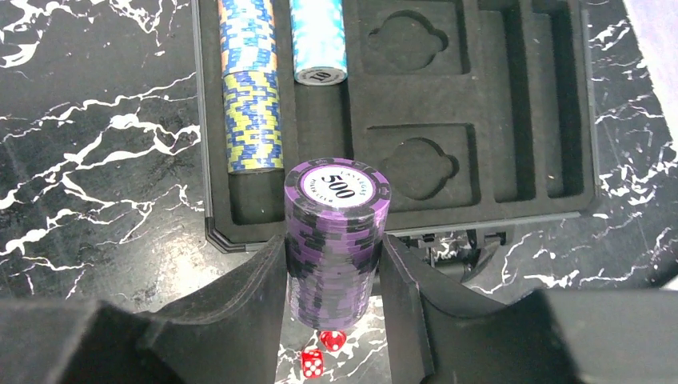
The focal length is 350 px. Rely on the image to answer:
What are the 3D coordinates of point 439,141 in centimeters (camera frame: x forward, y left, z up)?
(28.6, -8.2, 4.5)

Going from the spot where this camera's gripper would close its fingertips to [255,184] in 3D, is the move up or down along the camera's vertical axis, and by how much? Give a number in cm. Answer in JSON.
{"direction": "up", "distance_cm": 2.8}

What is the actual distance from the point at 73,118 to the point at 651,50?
22.52 inches

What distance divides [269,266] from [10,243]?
0.927ft

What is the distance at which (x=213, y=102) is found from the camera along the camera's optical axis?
0.245 meters

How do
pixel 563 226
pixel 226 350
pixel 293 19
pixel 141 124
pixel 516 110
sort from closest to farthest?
pixel 226 350 → pixel 293 19 → pixel 141 124 → pixel 516 110 → pixel 563 226

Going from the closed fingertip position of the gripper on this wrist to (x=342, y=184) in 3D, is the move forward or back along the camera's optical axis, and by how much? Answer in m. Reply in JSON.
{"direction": "back", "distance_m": 0.019}

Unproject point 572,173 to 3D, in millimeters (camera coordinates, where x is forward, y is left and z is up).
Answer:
(311, -211, 20)

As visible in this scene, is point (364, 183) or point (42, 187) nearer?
point (364, 183)

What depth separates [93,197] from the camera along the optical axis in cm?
27.6

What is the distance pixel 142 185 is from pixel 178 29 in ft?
0.441

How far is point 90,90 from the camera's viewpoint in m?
0.277

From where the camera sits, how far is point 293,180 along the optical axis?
129mm

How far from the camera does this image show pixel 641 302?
3.4cm

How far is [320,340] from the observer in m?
0.305

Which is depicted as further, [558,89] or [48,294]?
[558,89]

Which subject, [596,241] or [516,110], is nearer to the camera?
[516,110]

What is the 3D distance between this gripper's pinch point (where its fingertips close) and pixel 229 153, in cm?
12.7

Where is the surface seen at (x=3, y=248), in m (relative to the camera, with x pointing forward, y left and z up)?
(0.264, 0.258, -0.040)

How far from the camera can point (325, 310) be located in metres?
0.142

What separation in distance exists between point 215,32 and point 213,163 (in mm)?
94

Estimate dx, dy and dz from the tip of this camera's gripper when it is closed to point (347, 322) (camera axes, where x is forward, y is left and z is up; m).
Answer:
(0.001, -0.005, -0.036)

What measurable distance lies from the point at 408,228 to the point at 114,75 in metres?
0.268

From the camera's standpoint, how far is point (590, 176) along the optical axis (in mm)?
302

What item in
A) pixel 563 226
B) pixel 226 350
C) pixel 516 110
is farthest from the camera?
pixel 563 226

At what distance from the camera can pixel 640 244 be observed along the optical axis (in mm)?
374

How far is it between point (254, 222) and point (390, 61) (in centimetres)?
17.3
